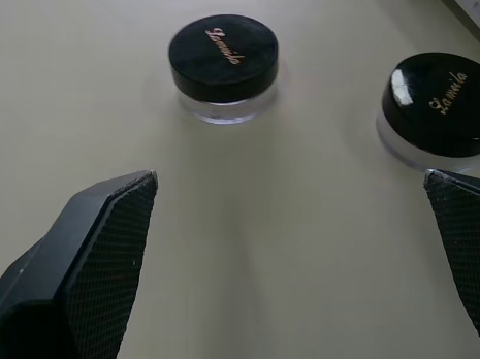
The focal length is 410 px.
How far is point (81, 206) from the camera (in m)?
0.07
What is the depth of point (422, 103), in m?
0.17
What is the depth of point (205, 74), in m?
0.18
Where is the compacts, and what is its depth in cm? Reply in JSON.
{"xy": [225, 60], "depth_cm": 18.9}
